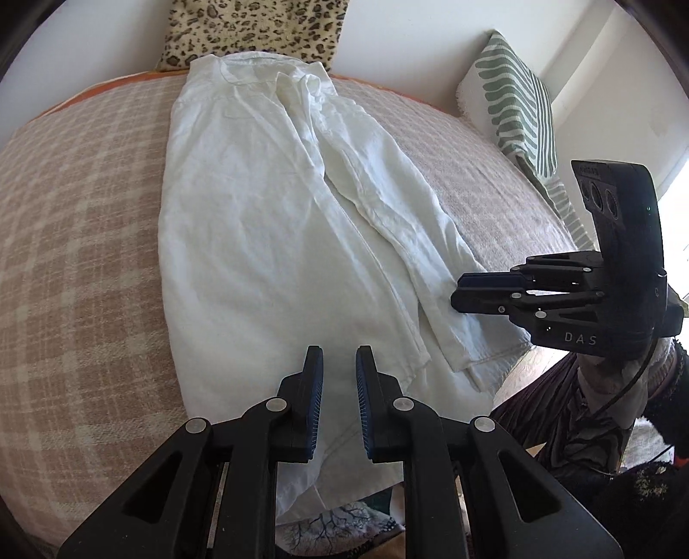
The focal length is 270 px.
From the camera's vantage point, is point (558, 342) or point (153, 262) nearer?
point (558, 342)

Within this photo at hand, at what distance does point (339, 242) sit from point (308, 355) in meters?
0.066

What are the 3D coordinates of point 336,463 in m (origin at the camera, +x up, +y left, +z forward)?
(-0.084, 0.002, 0.101)

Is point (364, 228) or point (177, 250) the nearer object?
point (177, 250)

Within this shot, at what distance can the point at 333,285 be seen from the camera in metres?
0.134

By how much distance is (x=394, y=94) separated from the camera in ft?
1.624

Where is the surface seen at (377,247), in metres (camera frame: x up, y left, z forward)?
(0.024, -0.025, 0.172)

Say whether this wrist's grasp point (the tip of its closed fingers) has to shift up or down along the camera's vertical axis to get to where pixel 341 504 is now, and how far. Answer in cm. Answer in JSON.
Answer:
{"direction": "down", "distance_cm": 6.9}

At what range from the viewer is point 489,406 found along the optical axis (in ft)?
0.439

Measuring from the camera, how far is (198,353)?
0.326 feet

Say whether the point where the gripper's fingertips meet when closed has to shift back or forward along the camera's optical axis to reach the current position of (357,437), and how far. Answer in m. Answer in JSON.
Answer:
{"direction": "back", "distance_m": 0.022}

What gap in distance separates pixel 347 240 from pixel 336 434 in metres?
0.102

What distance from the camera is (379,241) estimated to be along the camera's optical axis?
6.88 inches

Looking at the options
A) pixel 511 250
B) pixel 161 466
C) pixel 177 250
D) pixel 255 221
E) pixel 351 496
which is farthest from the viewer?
pixel 511 250

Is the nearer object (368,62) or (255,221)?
(255,221)

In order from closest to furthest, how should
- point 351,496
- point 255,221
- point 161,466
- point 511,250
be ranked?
point 161,466, point 351,496, point 255,221, point 511,250

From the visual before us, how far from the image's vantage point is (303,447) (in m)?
0.061

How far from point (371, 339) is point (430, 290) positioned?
0.062 meters

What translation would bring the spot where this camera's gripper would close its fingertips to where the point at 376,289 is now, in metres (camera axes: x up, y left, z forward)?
(0.032, -0.019, 0.005)

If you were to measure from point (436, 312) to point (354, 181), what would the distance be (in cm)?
11.5

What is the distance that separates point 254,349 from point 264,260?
47 millimetres

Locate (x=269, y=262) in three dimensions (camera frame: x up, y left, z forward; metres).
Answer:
(0.011, 0.037, 0.133)

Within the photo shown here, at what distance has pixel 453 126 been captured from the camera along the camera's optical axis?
0.538 m

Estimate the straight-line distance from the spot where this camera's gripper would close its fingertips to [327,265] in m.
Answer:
0.045

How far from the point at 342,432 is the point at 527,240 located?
37.8cm

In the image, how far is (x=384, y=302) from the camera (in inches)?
5.26

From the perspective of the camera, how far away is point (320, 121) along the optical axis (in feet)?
0.733
